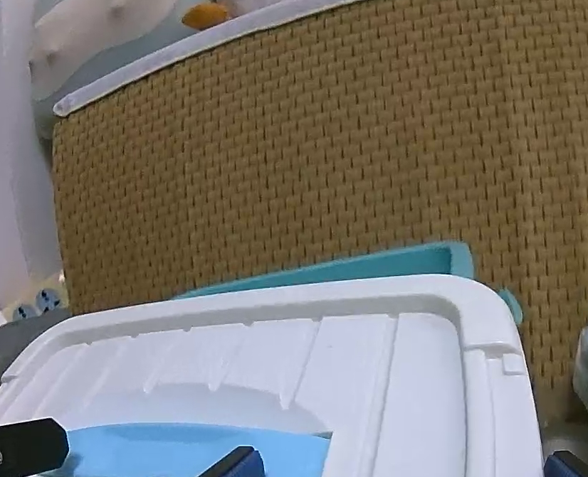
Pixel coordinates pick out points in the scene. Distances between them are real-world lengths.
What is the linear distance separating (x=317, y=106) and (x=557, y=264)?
26.6cm

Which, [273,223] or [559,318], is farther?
[273,223]

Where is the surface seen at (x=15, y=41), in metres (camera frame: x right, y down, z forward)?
(-0.456, -0.330, 0.729)

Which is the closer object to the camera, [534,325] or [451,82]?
[534,325]

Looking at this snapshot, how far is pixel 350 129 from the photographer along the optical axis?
0.49 metres

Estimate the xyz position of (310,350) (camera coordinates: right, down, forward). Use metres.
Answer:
(0.006, 0.041, 0.190)

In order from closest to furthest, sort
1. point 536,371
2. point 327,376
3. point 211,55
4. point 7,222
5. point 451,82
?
point 327,376 < point 536,371 < point 451,82 < point 211,55 < point 7,222

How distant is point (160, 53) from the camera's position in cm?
57.0

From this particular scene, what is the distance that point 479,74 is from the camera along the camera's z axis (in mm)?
446

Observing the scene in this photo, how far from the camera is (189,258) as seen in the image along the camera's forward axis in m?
0.56

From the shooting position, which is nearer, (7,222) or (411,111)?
(411,111)

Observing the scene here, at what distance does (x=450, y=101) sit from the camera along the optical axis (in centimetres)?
45.7

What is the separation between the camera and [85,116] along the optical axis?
614 millimetres

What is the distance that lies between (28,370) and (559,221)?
40.8 centimetres

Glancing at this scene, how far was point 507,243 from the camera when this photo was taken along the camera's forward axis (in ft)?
1.42

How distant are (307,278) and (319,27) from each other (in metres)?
0.25

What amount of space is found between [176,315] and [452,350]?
0.12 metres

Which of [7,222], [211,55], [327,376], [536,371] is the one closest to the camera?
[327,376]

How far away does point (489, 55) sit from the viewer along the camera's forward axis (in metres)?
0.44

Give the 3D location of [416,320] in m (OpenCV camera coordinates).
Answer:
(0.044, 0.030, 0.187)

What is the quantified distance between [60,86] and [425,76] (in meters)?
0.51

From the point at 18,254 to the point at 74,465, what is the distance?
25.28 inches

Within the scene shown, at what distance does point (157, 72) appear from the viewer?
571 mm
